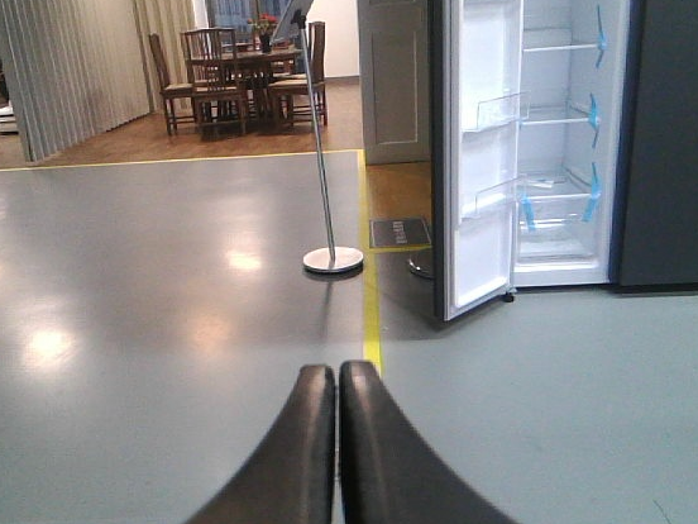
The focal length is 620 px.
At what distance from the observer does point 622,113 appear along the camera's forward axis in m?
2.00

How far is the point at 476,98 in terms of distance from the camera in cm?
181.1

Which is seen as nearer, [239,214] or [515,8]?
[515,8]

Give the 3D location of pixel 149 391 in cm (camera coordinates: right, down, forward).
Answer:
(-58.3, 37.9, 183.8)

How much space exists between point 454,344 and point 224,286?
3.420 feet

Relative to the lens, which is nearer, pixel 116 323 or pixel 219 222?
pixel 116 323

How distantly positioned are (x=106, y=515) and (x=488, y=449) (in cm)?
87.0

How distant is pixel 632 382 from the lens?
1.72 meters

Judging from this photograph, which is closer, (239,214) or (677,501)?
(677,501)

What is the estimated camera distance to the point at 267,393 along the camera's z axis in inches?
70.48

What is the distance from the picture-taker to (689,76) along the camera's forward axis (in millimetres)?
1944

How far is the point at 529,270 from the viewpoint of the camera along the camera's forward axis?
220.3 cm

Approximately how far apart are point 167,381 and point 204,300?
577 millimetres

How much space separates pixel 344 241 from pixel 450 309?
3.517 feet

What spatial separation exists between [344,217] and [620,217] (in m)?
1.53

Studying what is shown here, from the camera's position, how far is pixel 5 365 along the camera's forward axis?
2048 millimetres

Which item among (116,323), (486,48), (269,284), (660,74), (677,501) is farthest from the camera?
(269,284)

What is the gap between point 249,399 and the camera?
1.76 m

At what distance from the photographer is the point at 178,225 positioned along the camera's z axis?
3.38 m

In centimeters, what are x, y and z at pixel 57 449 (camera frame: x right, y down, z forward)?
(-74.3, 47.9, 160.8)

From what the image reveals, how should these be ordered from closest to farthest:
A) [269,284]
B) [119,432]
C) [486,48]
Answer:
[119,432] < [486,48] < [269,284]

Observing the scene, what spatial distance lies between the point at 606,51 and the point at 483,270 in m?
0.78

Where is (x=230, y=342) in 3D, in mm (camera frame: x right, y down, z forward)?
(-394, 268, 2087)
